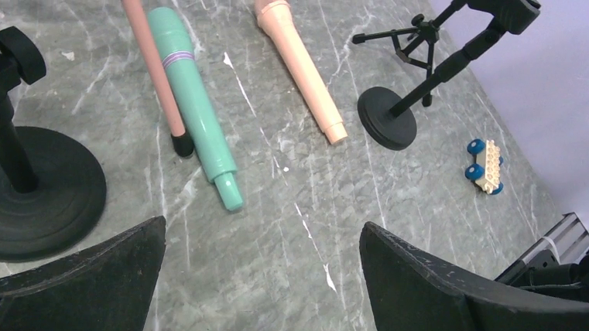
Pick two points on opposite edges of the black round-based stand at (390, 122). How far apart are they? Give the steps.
True span ≈ 10.7 cm
Edge pixels: (365, 91), (408, 145)
Span in pixels = √((408 - 365)² + (145 - 91)²) = 69 px
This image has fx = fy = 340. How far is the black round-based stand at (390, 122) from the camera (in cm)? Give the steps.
Distance = focal length · true span / span in pixels = 340 · 10.7 / 69 = 52.7 cm
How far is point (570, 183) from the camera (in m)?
0.69
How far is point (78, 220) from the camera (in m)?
0.27
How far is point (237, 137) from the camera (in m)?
0.39
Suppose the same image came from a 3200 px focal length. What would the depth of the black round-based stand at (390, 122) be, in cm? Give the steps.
Distance = focal length · true span / span in pixels = 3200 · 10.7 / 69 = 496.2 cm
